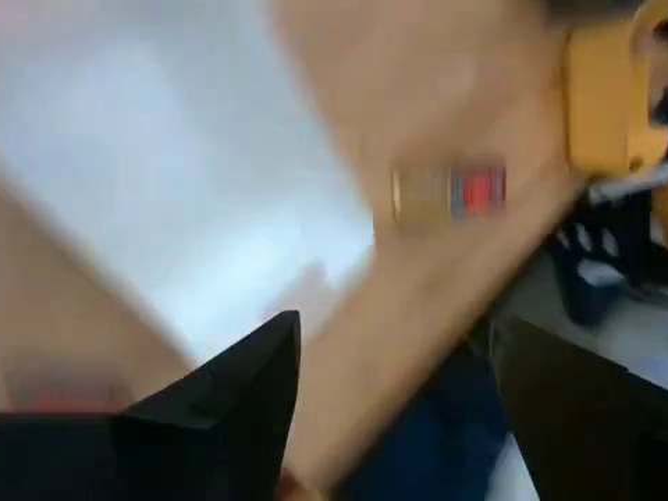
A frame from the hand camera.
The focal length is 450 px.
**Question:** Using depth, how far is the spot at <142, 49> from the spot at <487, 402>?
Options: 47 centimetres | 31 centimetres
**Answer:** 47 centimetres

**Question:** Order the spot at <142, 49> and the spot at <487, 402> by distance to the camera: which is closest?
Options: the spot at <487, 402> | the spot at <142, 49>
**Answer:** the spot at <142, 49>

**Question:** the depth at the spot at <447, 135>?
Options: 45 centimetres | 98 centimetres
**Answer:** 45 centimetres

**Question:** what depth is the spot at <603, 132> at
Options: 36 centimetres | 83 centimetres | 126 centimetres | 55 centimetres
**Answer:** 55 centimetres

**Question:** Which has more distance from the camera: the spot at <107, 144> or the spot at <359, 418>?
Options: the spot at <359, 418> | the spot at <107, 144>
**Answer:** the spot at <359, 418>

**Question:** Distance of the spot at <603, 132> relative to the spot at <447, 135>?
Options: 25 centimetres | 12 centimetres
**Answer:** 25 centimetres

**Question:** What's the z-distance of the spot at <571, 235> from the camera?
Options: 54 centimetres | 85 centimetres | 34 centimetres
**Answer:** 85 centimetres

